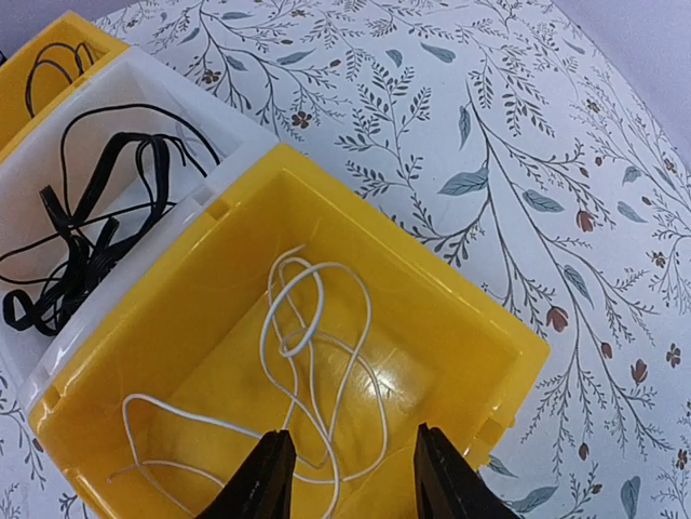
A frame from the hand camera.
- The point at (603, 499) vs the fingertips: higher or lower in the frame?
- In the frame, the point at (603, 499) appears lower than the fingertips.
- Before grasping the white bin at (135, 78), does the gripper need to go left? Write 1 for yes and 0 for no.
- 1
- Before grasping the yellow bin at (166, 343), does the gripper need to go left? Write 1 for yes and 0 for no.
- 1
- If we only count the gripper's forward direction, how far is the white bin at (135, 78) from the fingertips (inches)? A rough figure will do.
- That'd be 5 in.
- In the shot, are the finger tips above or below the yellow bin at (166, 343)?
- In the shot, the finger tips are below the yellow bin at (166, 343).
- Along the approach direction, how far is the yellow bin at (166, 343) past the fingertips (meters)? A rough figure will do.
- About 0.04 m along the axis.
